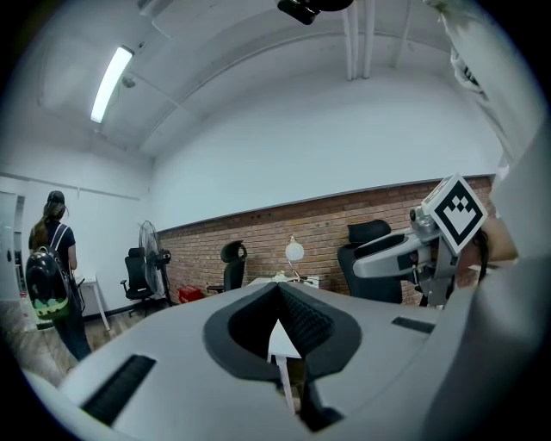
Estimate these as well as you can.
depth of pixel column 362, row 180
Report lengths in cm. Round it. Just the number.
91
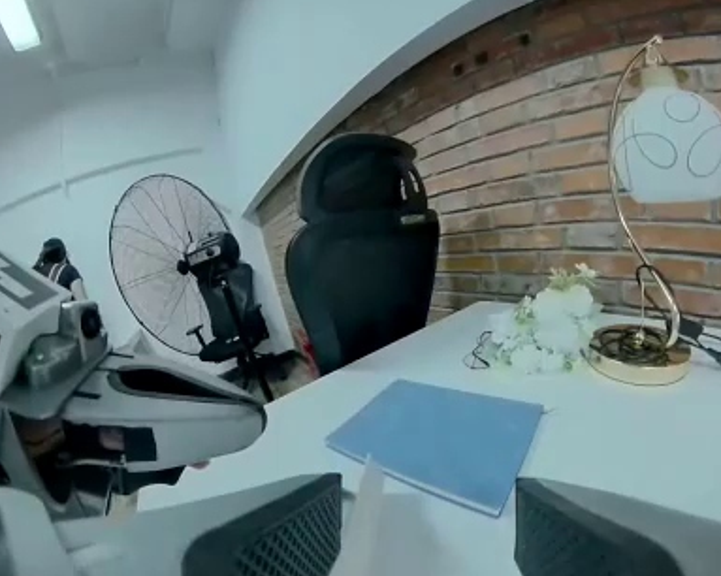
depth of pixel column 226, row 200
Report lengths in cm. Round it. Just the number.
263
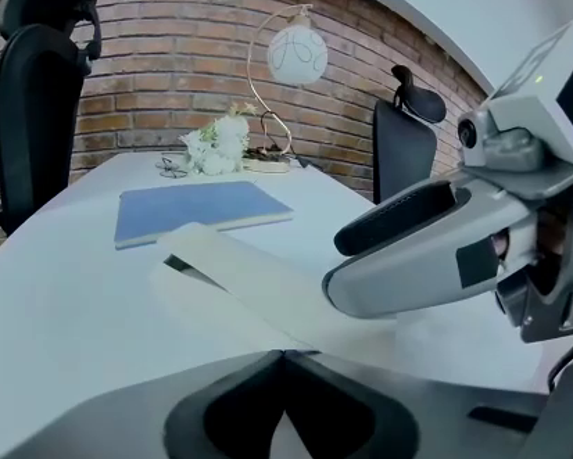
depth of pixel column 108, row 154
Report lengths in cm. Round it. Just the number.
56
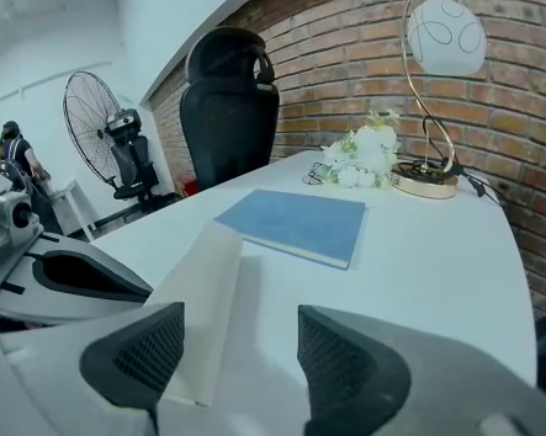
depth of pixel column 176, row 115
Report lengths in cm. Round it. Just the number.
149
